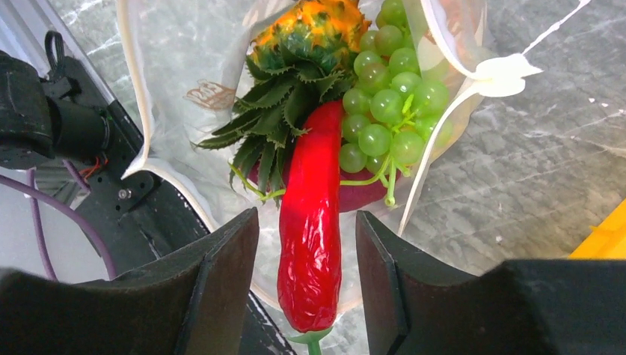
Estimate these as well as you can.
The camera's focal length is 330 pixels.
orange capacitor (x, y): Not found.
red chili in view: Yes.
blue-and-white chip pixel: Can't see any blue-and-white chip.
orange pineapple (x, y): (318, 27)
